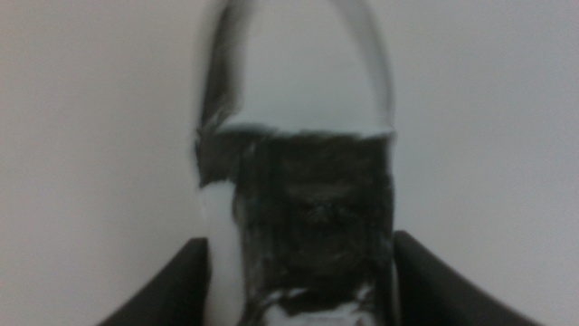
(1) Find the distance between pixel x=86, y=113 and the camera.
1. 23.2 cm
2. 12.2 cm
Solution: 2. 12.2 cm
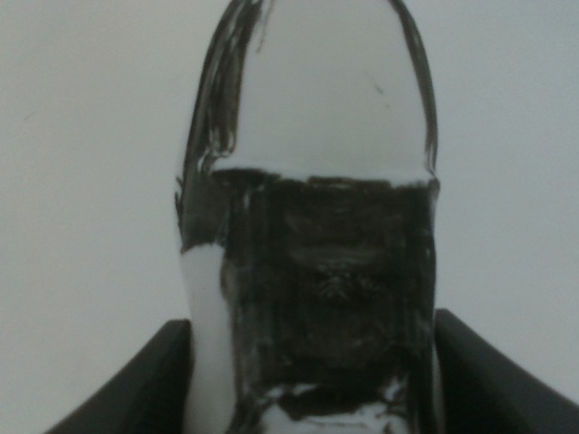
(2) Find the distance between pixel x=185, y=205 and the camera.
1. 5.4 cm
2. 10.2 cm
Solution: 2. 10.2 cm
